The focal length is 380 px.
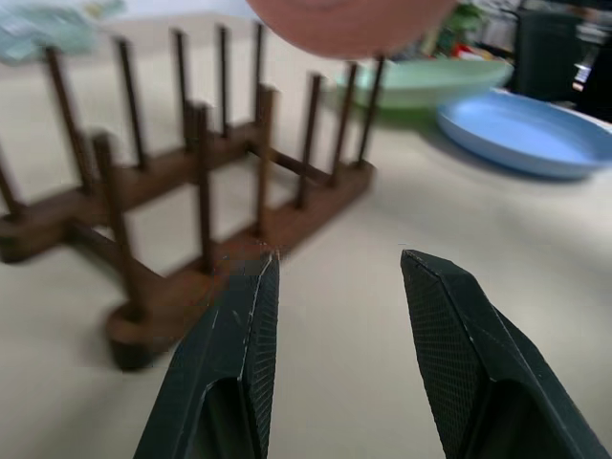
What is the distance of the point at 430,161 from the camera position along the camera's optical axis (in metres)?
0.353

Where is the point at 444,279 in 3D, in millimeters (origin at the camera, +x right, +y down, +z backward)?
(29, 10, -79)

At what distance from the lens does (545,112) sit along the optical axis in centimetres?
46.6

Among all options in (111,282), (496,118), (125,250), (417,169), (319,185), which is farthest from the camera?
(496,118)

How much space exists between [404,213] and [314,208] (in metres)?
0.080

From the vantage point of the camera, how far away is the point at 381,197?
0.961ft

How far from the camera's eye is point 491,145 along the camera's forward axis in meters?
0.346

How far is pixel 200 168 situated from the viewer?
15.1 centimetres

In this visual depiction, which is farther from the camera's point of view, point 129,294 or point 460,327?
point 129,294

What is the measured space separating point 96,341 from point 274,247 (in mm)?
96

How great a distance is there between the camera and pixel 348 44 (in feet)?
0.735

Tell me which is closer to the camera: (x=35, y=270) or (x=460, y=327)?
(x=460, y=327)

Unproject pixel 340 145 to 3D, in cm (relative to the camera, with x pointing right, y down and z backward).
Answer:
(2.2, -5.5, -24.5)

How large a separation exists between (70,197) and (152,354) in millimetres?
114

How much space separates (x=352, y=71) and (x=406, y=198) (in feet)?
0.366

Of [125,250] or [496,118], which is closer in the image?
[125,250]

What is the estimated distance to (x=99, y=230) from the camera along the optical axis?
0.720 ft

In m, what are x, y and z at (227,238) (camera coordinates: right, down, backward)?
(-0.042, 0.004, -0.201)

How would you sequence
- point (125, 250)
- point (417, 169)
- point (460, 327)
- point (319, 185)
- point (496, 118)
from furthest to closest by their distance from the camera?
point (496, 118) → point (417, 169) → point (319, 185) → point (125, 250) → point (460, 327)

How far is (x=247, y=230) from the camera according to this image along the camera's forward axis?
208 millimetres

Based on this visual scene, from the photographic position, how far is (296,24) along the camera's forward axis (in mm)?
235

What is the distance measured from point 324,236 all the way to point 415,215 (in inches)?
3.02

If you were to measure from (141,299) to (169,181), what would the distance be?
0.405 ft
